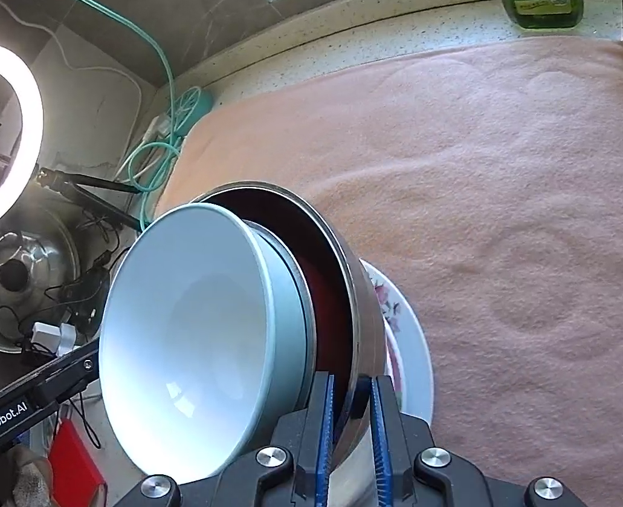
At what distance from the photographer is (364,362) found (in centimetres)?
11.9

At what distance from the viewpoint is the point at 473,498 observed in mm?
57

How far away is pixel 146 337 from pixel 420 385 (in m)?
0.146

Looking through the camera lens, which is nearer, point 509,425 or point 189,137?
point 509,425

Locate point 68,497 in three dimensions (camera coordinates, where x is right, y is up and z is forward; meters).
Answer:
(-0.455, -0.415, 0.454)

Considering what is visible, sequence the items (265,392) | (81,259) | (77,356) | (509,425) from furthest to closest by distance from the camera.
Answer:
1. (81,259)
2. (509,425)
3. (77,356)
4. (265,392)

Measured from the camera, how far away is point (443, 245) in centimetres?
23.8

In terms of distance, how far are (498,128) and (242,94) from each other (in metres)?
0.421

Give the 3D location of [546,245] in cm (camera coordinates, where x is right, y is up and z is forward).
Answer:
(14.4, 0.8, 19.8)

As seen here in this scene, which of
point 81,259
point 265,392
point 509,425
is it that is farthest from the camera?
point 81,259

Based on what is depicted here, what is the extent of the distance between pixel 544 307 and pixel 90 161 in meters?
0.716

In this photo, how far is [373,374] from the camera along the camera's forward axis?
124 mm

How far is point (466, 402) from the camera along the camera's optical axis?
0.195 m

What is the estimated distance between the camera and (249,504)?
0.195 feet

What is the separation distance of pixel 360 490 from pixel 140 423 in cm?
11.5

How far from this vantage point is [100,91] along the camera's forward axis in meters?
0.591

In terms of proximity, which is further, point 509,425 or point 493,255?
point 493,255

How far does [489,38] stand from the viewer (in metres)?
0.321

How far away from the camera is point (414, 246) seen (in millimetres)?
251

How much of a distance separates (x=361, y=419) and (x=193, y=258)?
95 mm

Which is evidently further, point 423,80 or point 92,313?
point 92,313

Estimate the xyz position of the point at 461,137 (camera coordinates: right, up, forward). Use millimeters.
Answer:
(112, 91, 259)

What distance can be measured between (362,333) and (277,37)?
532mm
